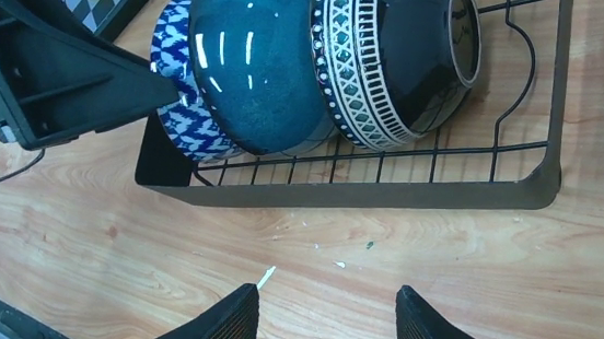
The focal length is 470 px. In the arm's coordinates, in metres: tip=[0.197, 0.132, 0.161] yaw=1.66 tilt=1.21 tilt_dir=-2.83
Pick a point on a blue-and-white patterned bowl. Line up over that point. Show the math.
Blue-and-white patterned bowl: at (196, 135)
Where the gripper would land: (467, 329)
Offset right in the image: about -0.143 m
Offset up in the image: about 0.123 m
Image right, in the arm's axes = (cos(yaw), sin(yaw)) = (cos(1.66), sin(1.66)) = (-0.089, 0.996)
Image up, in the arm's axes = (-sin(yaw), cos(yaw)) = (-0.996, -0.089)
Move = offset right * image right + offset up * image up = -0.143 * (-0.089, 0.996) + 0.123 * (-0.996, -0.089) = (-0.110, -0.153) m
New position = tip + move = (0.197, 0.132) + (-0.110, -0.153) = (0.087, -0.021) m
Length of the move = sqrt((-0.110)^2 + (-0.153)^2) = 0.188 m
Lined up to begin with (within 0.02 m)? 0.188 >= 0.02, so no
